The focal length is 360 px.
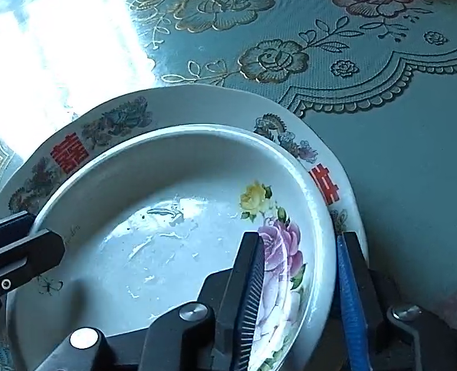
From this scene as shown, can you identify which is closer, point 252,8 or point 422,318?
point 422,318

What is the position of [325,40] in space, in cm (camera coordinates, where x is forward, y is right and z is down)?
(27.7, 7.9, -12.1)

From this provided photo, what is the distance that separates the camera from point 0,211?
7.27 inches

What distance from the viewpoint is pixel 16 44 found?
1.425 feet

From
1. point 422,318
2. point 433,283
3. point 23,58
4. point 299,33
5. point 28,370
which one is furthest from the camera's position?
point 23,58

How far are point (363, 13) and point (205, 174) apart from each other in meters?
0.230

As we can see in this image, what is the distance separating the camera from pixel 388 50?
0.254 m

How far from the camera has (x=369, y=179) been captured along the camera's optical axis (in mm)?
196

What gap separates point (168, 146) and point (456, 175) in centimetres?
16.3

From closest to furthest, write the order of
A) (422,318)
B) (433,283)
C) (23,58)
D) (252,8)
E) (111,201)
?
(422,318)
(433,283)
(111,201)
(252,8)
(23,58)

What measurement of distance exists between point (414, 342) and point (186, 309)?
0.170 feet

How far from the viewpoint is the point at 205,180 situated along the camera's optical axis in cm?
18.3

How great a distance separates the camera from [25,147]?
0.286m

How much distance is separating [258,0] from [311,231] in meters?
0.295

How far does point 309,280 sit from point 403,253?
74 millimetres

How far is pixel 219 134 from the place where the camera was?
0.173 m

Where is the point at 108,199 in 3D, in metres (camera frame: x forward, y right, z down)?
(0.191, -0.066, 0.009)

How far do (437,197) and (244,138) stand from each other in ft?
0.366

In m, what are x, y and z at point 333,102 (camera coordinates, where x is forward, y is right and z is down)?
(0.236, 0.071, -0.057)

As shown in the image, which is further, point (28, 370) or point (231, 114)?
point (231, 114)

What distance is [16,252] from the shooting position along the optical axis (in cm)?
14.6

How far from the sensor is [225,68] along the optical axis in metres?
0.282

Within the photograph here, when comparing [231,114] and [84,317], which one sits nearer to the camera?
[84,317]
